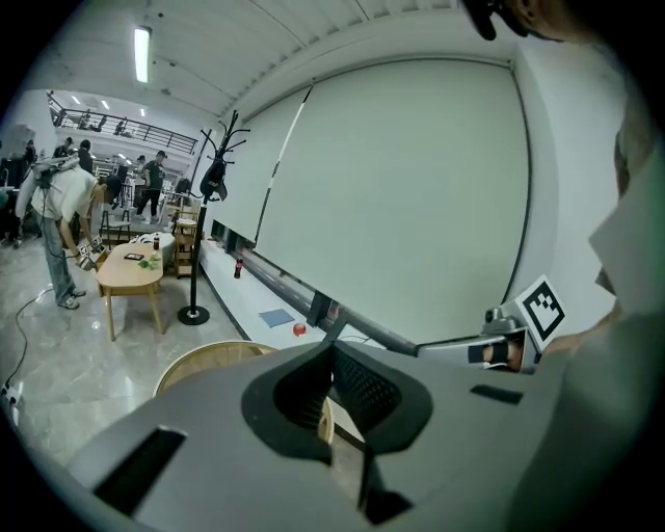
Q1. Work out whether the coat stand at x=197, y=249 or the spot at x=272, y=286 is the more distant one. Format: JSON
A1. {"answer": "spot at x=272, y=286"}

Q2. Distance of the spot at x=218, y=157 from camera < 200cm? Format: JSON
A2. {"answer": true}

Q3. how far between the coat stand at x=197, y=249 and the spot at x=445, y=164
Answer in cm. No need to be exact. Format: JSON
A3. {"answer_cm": 171}

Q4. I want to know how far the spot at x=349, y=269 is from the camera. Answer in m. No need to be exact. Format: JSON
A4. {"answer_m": 0.86}

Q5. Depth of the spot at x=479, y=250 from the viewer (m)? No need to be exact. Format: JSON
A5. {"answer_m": 0.52}

